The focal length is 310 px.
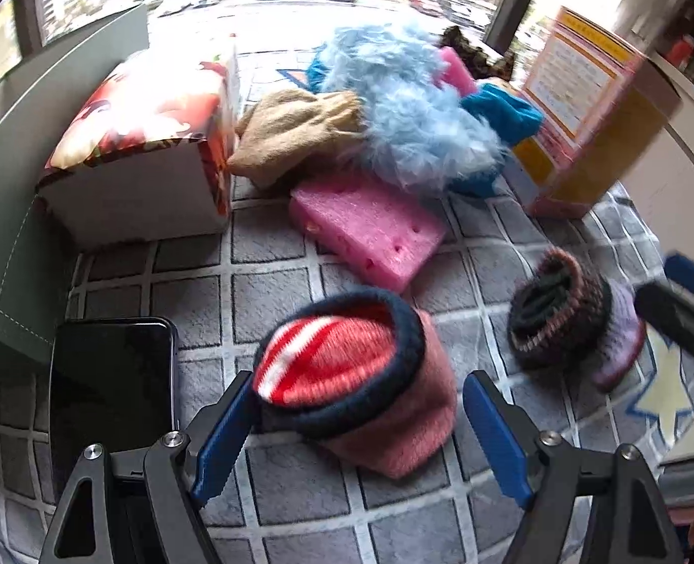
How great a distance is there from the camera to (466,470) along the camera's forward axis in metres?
0.110

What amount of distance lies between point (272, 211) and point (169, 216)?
55 millimetres

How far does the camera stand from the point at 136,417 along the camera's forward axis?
3.82 inches

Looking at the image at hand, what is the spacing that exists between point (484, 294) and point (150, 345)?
0.164 m

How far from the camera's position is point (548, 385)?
0.134 meters

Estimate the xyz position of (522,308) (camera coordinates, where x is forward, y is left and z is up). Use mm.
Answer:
(136, -86, -13)

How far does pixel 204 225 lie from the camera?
14.1 cm

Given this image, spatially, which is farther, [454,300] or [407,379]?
[454,300]

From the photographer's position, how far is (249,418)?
0.324ft

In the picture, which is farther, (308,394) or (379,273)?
(379,273)

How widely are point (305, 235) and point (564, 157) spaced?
0.172 m

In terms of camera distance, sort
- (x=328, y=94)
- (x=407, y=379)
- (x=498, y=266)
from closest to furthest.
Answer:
1. (x=407, y=379)
2. (x=328, y=94)
3. (x=498, y=266)

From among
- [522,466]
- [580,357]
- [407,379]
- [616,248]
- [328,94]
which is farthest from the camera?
[616,248]

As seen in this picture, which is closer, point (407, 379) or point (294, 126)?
point (407, 379)

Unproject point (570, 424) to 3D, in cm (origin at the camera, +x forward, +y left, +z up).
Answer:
(12.4, -12.2, -7.7)

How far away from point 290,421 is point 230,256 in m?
0.086

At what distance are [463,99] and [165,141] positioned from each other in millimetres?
159

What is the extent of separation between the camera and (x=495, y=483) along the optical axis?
10.8 cm

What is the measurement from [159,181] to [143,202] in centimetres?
1.6

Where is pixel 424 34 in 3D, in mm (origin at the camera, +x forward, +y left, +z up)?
(149, -47, 160)

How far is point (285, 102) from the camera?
0.145 metres

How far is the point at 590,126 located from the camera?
127 millimetres

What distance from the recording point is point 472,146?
0.452ft
